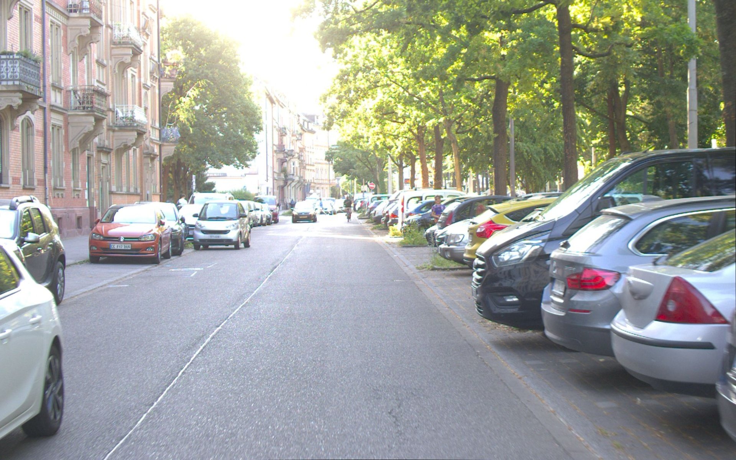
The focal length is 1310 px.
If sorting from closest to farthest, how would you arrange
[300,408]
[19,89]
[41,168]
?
[300,408] → [19,89] → [41,168]

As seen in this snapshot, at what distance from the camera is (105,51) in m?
54.5

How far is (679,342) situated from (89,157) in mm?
45252

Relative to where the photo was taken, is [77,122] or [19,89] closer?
[19,89]

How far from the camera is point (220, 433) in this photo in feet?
29.0

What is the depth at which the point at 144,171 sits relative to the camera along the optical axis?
2527 inches

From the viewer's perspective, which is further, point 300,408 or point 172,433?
point 300,408

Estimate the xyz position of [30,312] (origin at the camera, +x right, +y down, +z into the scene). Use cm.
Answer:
(-204, 53, 800)

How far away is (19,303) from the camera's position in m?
7.94

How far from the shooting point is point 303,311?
18.1 m

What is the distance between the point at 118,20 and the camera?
5755 cm

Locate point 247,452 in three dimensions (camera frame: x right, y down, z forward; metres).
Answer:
(-0.74, 1.41, 8.20)

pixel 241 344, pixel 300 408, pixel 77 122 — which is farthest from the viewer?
pixel 77 122

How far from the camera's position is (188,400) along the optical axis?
1031cm

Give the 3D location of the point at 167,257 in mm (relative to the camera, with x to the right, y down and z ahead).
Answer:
(-4920, 803, 32618)

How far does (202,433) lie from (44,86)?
107 ft

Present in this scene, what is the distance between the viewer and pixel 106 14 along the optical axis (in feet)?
165

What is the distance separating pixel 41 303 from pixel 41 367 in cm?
49

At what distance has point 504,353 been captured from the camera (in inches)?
525

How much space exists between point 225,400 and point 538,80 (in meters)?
29.1

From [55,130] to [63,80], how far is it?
254cm

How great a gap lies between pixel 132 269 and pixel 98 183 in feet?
78.6

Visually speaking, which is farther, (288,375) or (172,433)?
(288,375)
